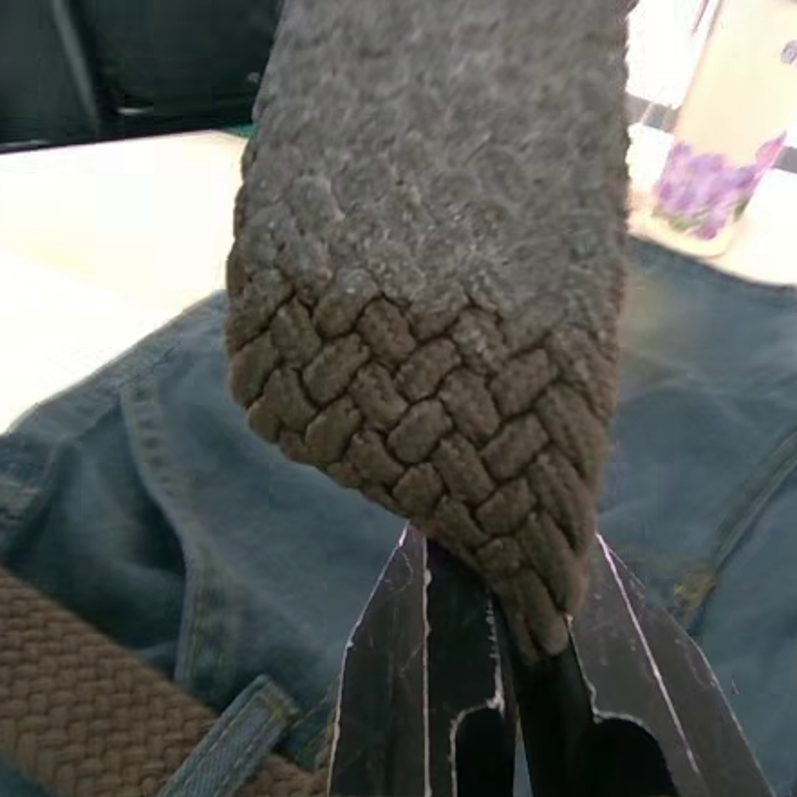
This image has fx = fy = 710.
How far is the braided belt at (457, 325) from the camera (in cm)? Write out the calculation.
Physical size ≈ 3.8 cm
Edges: (229, 318), (619, 330)
Size in pixels = √((619 − 229)² + (330 − 318)²) = 390 px
Depth = focal length × physical size / size in pixels = 710 × 3.8 / 390 = 6.9 cm
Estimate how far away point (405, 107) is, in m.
0.072
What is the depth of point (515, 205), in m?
0.068
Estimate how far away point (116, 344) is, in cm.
28.6
